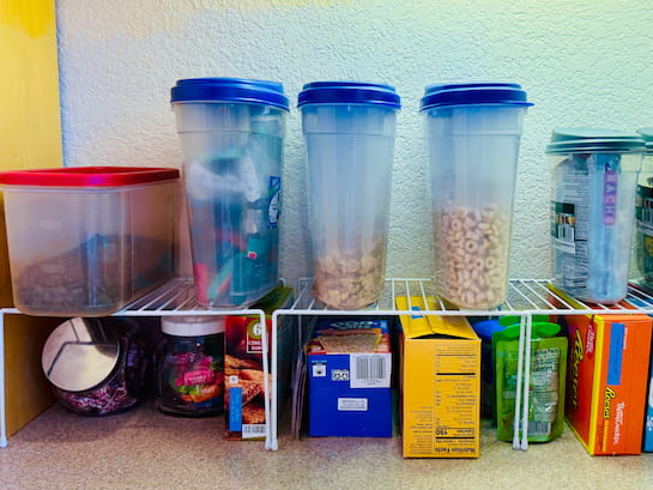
### How far away from the viewer does the short plastic container with blue lid located at [231, 183] sit in cm?
86.0 cm

### What's the depth of the square plastic storage container located at [89, 236] in this frame in cm?
84.6 cm

### i wonder if the square plastic storage container located at [89, 236] is wider than 9.8 cm
Answer yes or no.
yes

### Give me the depth of the cardboard box located at [439, 383]. Answer in cm.
86.4 cm

### Between the orange snack box located at [608, 381] and the square plastic storage container located at [89, 236], what's the distance in cm?
54.6 cm

### Measure the short plastic container with blue lid located at [231, 183] for me, longest side. Answer in cm.
23.3 cm

